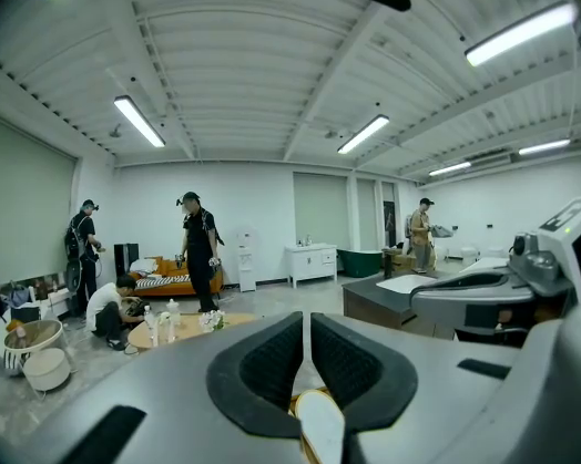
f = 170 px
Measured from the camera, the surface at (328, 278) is 3638mm away.
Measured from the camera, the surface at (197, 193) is 3152mm away.
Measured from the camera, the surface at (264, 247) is 3495mm away.
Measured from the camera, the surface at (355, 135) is 2248mm away.
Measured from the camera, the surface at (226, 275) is 3294mm away.
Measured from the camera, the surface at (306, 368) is 1144mm away.
